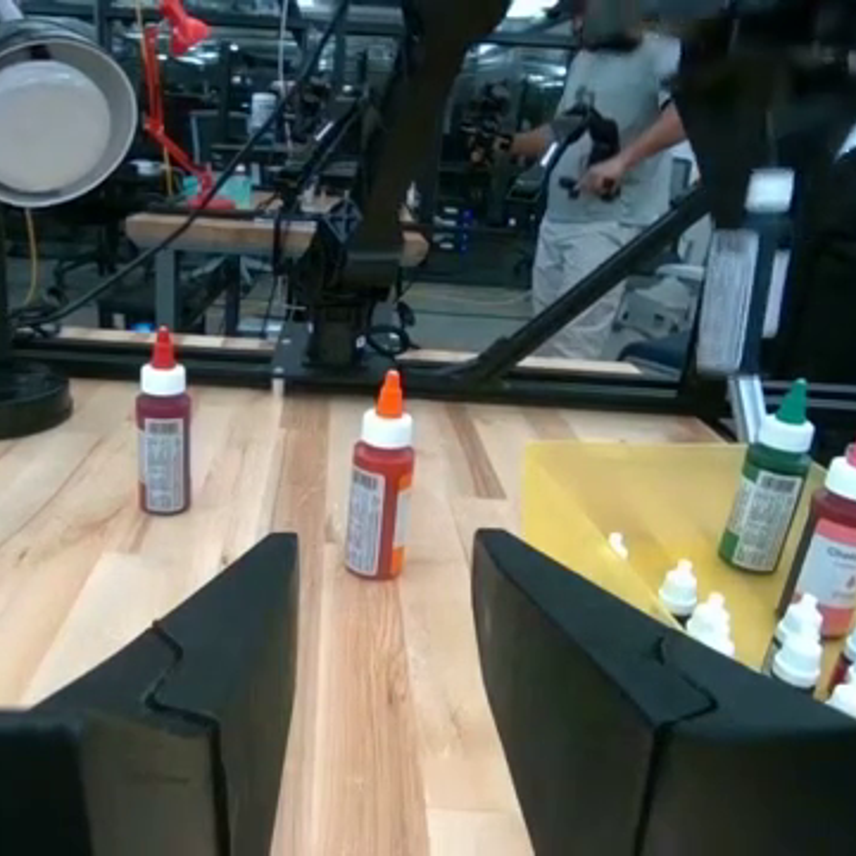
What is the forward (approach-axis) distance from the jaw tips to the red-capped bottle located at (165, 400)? 0.362 metres.
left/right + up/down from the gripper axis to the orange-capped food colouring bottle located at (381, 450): Right 0.021 metres, down 0.097 metres.
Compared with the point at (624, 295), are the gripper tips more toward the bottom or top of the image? Bottom.
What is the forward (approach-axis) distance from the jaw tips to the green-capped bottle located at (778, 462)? 0.328 metres.
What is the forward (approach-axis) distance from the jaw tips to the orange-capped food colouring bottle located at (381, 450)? 0.297 metres.
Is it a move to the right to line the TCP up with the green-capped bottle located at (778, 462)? Yes.
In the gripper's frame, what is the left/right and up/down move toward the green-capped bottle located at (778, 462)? Right 0.261 metres, down 0.116 metres.
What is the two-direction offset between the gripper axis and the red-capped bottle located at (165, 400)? Left 0.110 metres, down 0.088 metres.
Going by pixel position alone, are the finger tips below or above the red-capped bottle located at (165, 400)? Below.
